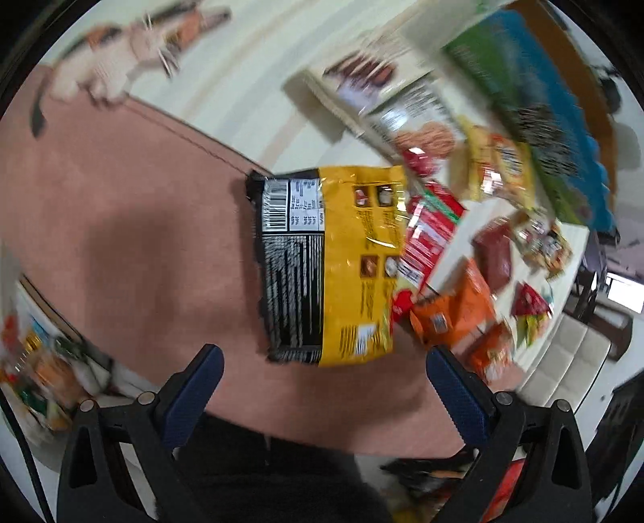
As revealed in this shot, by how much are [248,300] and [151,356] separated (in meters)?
0.119

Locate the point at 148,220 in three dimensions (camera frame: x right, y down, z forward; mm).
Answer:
(-141, -43, 164)

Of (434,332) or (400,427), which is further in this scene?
(400,427)

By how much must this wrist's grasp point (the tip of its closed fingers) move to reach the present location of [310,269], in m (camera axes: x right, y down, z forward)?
(-0.007, -0.037, 0.036)

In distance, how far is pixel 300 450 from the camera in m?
0.325

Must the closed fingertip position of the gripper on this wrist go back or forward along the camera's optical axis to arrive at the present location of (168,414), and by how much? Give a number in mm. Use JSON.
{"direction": "back", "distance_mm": 67}

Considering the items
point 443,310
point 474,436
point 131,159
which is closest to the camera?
point 474,436

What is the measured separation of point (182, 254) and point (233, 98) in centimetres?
13.4

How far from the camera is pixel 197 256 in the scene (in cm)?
18.1

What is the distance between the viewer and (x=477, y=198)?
198mm

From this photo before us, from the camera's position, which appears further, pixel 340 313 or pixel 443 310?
pixel 443 310

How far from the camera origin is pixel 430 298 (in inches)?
9.15

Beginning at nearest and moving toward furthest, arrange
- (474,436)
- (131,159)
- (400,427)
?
(474,436), (131,159), (400,427)

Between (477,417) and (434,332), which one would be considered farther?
(434,332)

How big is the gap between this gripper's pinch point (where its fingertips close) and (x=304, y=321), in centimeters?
4.5

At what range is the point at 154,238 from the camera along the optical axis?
169 mm

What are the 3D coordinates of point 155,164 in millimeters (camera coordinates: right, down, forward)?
(-134, -88, 154)

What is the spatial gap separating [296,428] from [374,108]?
33.0 centimetres

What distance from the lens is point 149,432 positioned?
2.01 inches

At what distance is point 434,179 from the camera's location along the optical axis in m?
0.198

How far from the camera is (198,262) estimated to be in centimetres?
18.3

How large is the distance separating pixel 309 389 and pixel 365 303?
0.121m

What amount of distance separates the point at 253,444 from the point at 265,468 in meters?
0.049

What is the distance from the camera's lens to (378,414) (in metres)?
0.269

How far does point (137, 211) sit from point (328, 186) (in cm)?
15.7

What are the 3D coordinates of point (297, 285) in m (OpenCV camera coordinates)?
(-0.016, 0.008, 0.168)

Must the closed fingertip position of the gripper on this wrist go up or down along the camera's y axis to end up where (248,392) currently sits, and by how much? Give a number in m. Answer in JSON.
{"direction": "down", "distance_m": 0.085}
